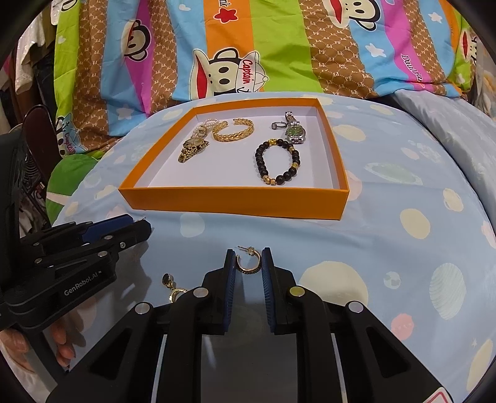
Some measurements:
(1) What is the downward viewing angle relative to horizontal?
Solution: 47 deg
